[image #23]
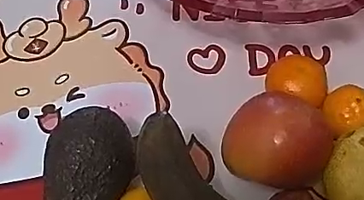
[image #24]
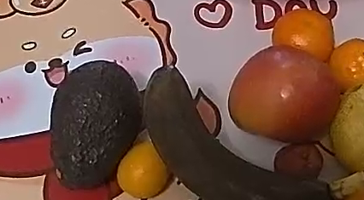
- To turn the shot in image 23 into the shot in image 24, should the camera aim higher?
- no
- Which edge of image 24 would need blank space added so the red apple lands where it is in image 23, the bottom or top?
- top
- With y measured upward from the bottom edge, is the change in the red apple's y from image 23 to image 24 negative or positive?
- positive
